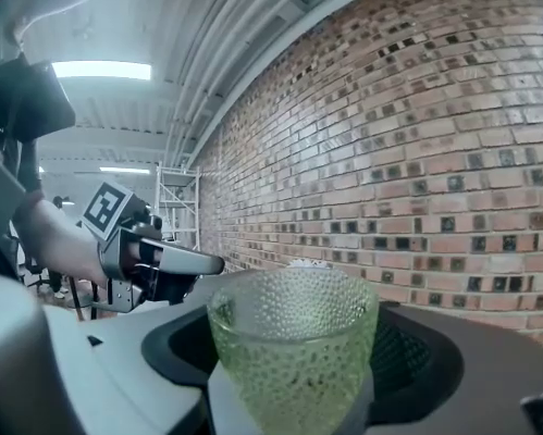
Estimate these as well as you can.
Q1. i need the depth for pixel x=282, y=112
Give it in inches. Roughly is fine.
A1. 37

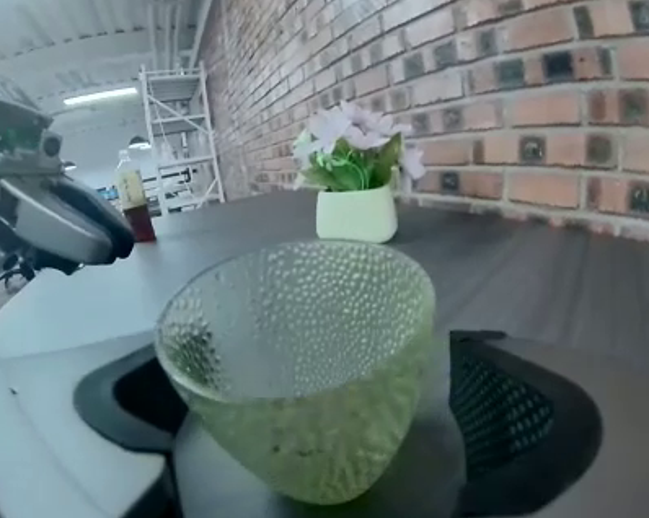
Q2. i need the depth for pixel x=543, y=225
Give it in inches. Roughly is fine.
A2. 12

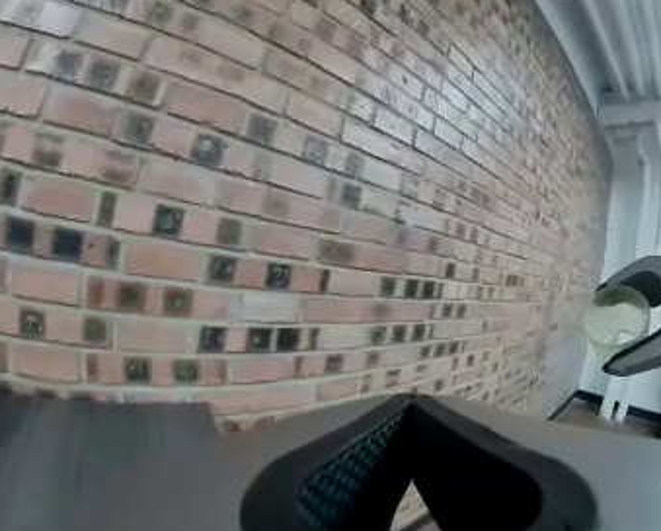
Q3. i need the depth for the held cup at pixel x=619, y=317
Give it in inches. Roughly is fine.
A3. 9

